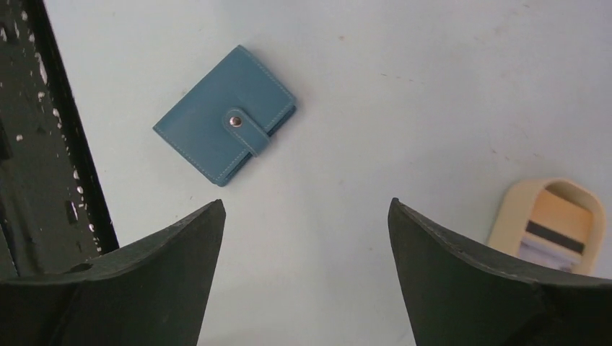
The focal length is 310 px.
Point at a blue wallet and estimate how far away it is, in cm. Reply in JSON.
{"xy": [217, 127], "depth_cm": 26.3}
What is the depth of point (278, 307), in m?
0.298
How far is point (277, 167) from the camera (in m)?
0.298
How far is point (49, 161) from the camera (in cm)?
25.5
